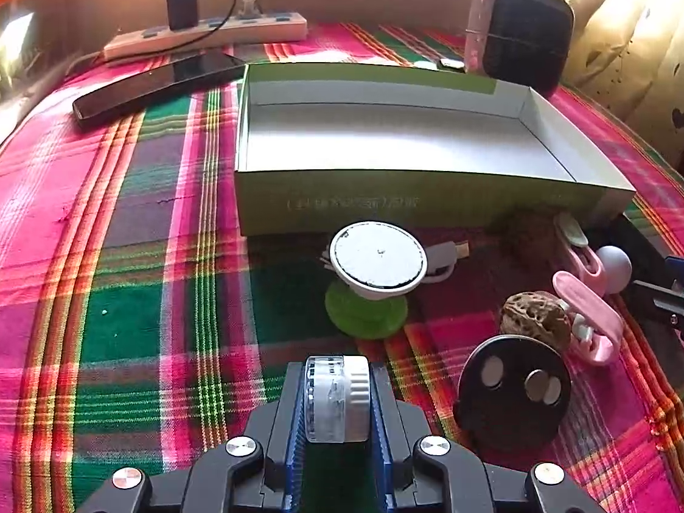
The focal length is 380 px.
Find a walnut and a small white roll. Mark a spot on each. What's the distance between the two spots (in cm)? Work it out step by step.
Walnut: pixel (535, 317), depth ≈ 12.5 cm
Small white roll: pixel (337, 405), depth ≈ 10.0 cm
Gap in the image plane ≈ 7.7 cm
Depth gap = 12.5 - 10.0 = 2.5 cm
Straight-line distance = √(gap in the image plane² + depth gap²) = √(7.7² + 2.5²) = 8.1 cm
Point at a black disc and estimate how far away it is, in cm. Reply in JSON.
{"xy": [515, 394], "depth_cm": 11.4}
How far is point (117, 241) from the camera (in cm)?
16.6
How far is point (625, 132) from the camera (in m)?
0.367
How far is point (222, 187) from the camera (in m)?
0.195
